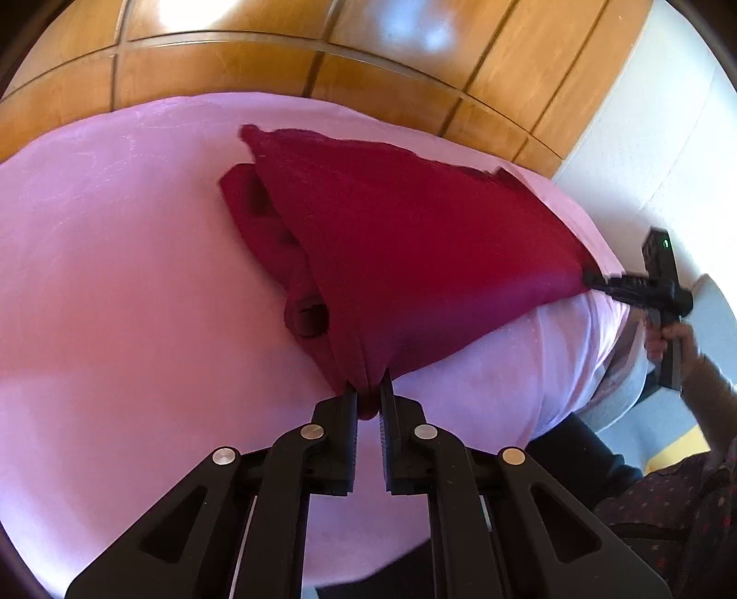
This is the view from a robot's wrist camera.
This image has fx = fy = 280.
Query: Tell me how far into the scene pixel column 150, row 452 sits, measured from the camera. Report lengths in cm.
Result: 8.7 centimeters
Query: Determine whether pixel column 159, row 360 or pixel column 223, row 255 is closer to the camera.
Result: Pixel column 159, row 360
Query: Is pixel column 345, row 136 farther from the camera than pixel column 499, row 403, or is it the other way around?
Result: Pixel column 345, row 136
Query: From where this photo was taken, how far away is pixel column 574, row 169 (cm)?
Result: 90.9 centimeters
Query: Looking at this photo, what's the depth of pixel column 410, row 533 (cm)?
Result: 10.7 centimeters
